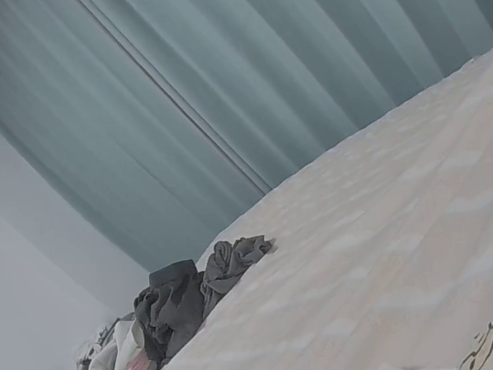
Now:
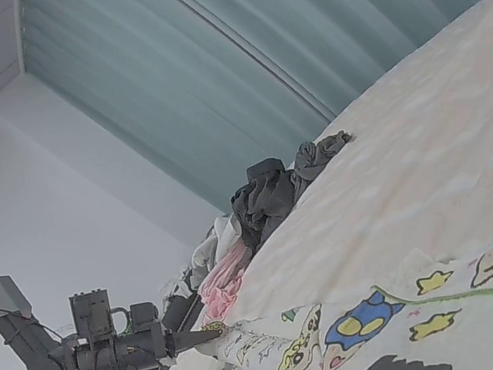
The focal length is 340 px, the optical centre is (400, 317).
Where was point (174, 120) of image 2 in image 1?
[101, 169]
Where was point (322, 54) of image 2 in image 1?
[258, 122]
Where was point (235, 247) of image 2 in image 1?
[136, 362]
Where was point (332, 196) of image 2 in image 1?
[236, 353]
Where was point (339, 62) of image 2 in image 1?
[277, 132]
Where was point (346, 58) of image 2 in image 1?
[285, 128]
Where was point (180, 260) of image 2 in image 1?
[97, 319]
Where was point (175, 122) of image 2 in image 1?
[102, 171]
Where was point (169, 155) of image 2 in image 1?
[94, 204]
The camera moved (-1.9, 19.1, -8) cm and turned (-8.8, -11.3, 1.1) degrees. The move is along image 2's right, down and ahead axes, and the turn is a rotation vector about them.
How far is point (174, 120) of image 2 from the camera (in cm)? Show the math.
In image 1: (101, 169)
Lens distortion: too large to triangulate
Depth ≈ 188.4 cm
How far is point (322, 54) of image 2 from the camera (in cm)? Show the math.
In image 1: (258, 122)
Lens distortion: too large to triangulate
Depth ≈ 133.0 cm
